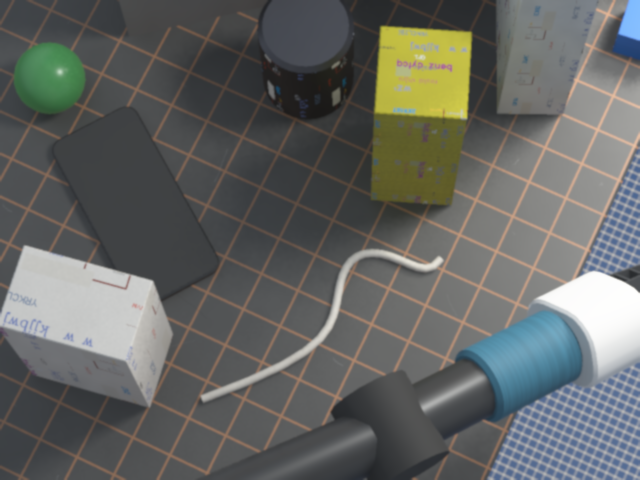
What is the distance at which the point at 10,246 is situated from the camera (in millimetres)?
1511

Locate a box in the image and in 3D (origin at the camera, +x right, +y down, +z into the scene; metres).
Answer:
[86,326], at (-0.163, 0.060, 1.325)

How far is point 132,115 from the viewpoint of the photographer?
153.2 cm

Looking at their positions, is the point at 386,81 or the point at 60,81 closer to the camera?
the point at 386,81

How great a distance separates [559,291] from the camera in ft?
4.22

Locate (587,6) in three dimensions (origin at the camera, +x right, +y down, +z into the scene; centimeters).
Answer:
(18.7, -16.3, 132.6)

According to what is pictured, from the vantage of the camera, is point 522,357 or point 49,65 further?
point 49,65

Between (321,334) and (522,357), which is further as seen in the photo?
(321,334)

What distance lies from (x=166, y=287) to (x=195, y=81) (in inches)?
6.99

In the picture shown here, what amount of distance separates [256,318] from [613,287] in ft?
1.08

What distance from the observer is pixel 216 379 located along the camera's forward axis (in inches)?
58.18

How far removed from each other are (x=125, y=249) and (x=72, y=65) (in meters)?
0.15

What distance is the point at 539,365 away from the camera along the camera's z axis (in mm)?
1241

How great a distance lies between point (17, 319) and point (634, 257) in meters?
1.12

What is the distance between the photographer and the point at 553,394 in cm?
222.8

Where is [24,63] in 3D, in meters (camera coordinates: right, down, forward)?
(-0.234, -0.140, 1.500)

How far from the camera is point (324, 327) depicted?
148.2 centimetres

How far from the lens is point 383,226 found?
1.51 metres
